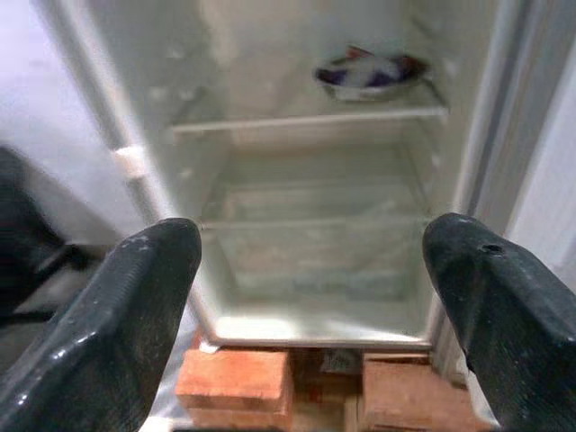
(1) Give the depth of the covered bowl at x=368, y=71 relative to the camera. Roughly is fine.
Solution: 52 cm
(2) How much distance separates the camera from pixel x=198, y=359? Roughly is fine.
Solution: 73 cm
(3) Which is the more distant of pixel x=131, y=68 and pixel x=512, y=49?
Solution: pixel x=131, y=68
